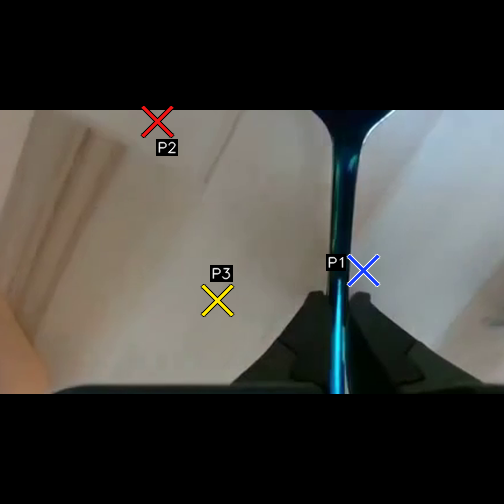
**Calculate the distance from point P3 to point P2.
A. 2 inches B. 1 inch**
A

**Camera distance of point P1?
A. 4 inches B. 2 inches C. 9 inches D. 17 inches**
A

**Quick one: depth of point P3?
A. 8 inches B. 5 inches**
B

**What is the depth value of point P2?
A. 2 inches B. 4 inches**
B

